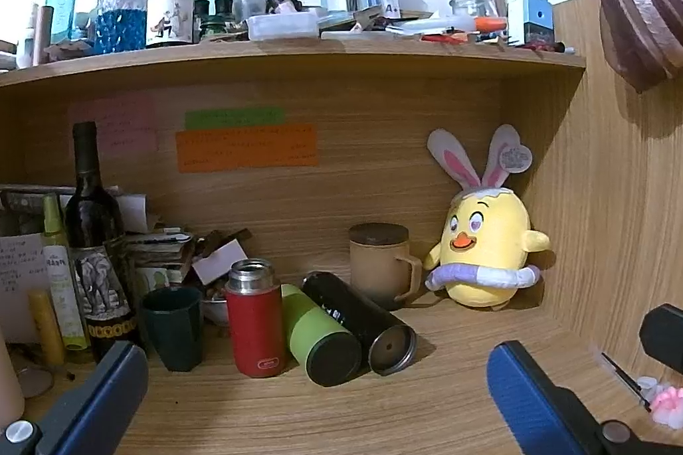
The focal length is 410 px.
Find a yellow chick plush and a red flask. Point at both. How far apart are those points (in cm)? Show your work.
Yellow chick plush: pixel (487, 252), depth ~ 53.0 cm
Red flask: pixel (255, 318), depth ~ 42.1 cm
Gap across the image ~ 30.6 cm
Depth gap = 53.0 - 42.1 = 10.9 cm
Straight-line distance = sqrt(gap across the image**2 + depth gap**2) = sqrt(30.6**2 + 10.9**2) = 32.5 cm
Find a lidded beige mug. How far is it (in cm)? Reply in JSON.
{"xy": [381, 264], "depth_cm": 57.1}
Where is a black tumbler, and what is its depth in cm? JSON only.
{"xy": [361, 323], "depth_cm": 45.4}
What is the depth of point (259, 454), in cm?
32.4
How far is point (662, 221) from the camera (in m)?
0.324
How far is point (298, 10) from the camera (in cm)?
49.1
